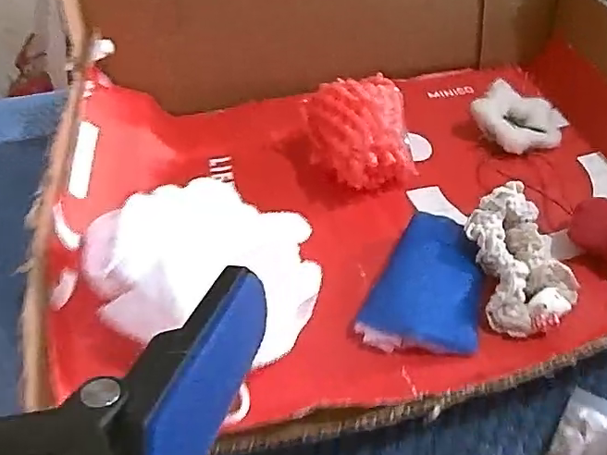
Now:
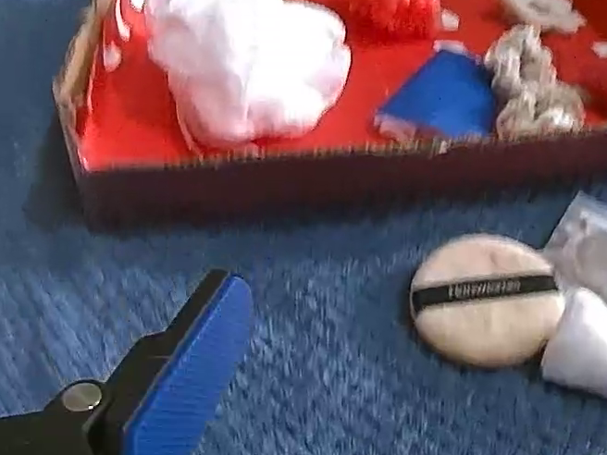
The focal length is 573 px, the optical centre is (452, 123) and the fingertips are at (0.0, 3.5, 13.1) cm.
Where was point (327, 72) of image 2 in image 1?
[299, 295]
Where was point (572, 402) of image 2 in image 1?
out of view
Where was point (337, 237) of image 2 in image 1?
out of view
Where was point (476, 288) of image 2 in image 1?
out of view
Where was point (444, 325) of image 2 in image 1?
out of view
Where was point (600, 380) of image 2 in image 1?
out of view
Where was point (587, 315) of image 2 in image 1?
out of view
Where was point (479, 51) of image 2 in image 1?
[458, 203]
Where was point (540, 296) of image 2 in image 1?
out of view
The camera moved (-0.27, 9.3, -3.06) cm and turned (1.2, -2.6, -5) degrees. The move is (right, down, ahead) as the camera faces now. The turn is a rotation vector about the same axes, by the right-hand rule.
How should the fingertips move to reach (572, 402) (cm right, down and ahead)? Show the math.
Same point in image 1: out of view, so can't triangulate
Estimated depth ≈ 17.0 cm
Right of the camera ≈ 3.9 cm
Down from the camera ≈ 9.2 cm
From the fingertips = (right, down, depth) − fingertips = (3.9, 9.2, 17.0) − (0.0, 3.5, 13.1) = (3.9, 5.7, 3.9) cm
Would closing now pinch that exact spot? no
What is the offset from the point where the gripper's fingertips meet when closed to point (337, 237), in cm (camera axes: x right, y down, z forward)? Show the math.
Same point in image 1: out of view, so can't triangulate
Estimated depth ≈ 21.8 cm
Right of the camera ≈ -4.5 cm
Down from the camera ≈ 4.5 cm
From the fingertips = (right, down, depth) − fingertips = (-4.5, 4.5, 21.8) − (0.0, 3.5, 13.1) = (-4.5, 1.0, 8.7) cm
Would closing now pinch that exact spot? no
